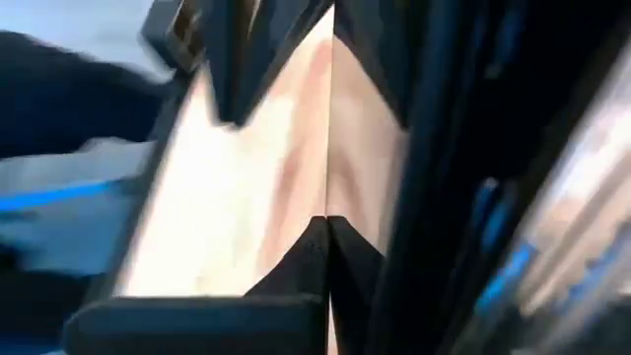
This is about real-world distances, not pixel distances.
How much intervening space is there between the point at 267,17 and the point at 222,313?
4.16 inches

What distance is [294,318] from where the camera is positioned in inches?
1.34

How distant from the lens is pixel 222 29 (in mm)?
104

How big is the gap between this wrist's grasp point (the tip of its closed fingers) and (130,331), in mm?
81

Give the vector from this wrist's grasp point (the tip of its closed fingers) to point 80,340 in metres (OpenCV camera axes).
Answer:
(-0.036, -0.001, -0.074)

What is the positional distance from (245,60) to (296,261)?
0.08 m

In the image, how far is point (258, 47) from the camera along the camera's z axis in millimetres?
114

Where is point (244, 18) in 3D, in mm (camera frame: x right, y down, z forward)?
(-25, -55, 109)

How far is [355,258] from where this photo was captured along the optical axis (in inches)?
3.16

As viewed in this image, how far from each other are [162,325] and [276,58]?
0.328 ft

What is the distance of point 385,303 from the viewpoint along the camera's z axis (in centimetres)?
6.1

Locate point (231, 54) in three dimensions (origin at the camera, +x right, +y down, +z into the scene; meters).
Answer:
(-0.029, -0.042, 0.108)

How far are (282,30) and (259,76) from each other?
18 millimetres

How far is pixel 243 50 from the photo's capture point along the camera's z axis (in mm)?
113

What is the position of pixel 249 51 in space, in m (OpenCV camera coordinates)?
(-0.023, -0.045, 0.114)

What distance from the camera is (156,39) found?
25.2cm

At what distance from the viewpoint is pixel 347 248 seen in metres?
0.09

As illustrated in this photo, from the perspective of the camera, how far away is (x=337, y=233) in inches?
3.65

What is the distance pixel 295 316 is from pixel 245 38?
0.10m
